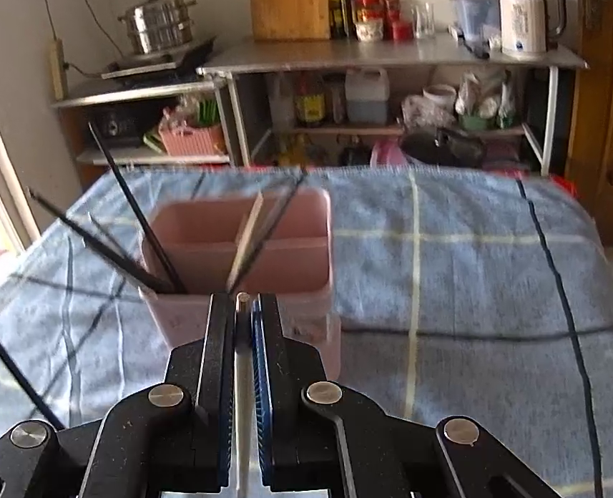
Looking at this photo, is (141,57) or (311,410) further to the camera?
(141,57)

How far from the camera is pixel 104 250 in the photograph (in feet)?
0.968

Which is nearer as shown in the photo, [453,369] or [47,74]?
[453,369]

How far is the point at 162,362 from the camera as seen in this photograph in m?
0.397

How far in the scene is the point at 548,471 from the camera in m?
0.266

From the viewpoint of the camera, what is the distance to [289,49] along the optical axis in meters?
1.399

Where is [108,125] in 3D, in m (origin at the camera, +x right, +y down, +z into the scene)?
(-0.779, -0.483, 1.569)

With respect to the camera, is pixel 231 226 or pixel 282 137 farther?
pixel 282 137

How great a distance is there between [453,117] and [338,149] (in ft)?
1.636

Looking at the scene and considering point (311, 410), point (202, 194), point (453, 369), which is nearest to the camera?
point (311, 410)

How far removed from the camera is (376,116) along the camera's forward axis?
1563 millimetres

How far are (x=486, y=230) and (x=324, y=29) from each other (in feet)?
4.036

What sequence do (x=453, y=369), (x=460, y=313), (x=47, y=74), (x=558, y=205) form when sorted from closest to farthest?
(x=453, y=369)
(x=460, y=313)
(x=558, y=205)
(x=47, y=74)

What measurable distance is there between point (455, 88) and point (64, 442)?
1.708 metres

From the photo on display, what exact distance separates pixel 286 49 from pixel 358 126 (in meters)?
0.396

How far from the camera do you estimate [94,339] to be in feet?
1.390

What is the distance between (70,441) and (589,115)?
5.112 feet

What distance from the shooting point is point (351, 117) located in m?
1.602

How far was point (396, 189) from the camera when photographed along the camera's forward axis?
60.0cm

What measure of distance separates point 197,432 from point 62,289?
0.508 meters

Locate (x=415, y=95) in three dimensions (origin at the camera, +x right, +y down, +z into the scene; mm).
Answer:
(430, -570, 1581)

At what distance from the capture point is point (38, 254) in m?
0.556

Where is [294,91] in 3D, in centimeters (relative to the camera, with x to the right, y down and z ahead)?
(-3.7, -58.6, 158.2)
